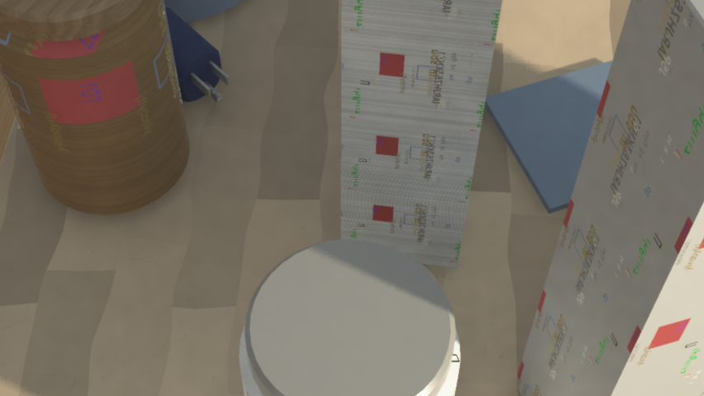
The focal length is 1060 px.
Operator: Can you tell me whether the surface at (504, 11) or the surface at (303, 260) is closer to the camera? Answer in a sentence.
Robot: It's the surface at (303, 260).
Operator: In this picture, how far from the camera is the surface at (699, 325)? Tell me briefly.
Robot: About 35.6 cm.
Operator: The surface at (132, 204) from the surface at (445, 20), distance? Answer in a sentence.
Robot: It's about 21.6 cm.
